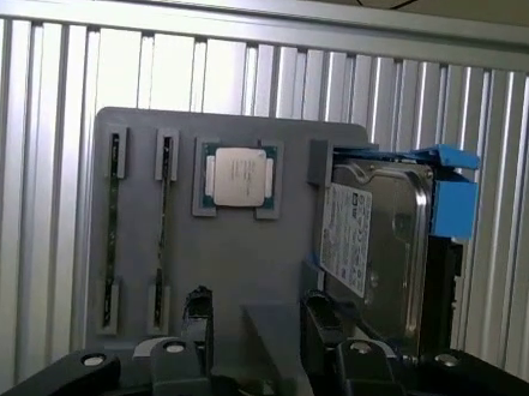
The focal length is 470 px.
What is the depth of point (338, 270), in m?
0.31
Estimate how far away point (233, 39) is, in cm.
35.8
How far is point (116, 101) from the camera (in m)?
0.35
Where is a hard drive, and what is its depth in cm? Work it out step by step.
Position in the image: (378, 202)
Endpoints: (367, 329), (381, 161)
Size in the image = √((381 - 367)² + (329 - 161)²) = 169 px
True size ≈ 9.5 cm
Distance = focal length × true size / size in the image = 470 × 9.5 / 169 = 26.4 cm
